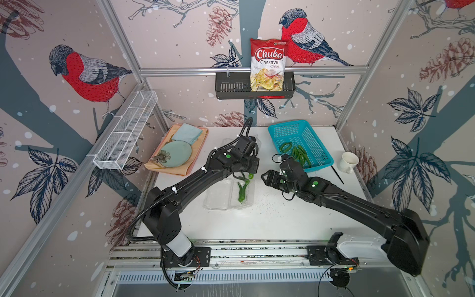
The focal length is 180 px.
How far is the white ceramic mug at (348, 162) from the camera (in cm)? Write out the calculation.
Real size ≈ 11.1 cm
Edges: (343, 171), (353, 153)
Size in the image = √((353 - 343)² + (171 - 153)²) = 21 px
Distance = focal length × real size / size in the image = 180 × 11.1 / 21 = 95.1 cm
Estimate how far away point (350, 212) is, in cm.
49.3
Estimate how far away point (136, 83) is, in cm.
94.7
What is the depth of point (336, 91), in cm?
106.4
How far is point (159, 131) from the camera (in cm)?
121.9
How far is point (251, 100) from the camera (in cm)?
112.6
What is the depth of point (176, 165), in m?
1.009
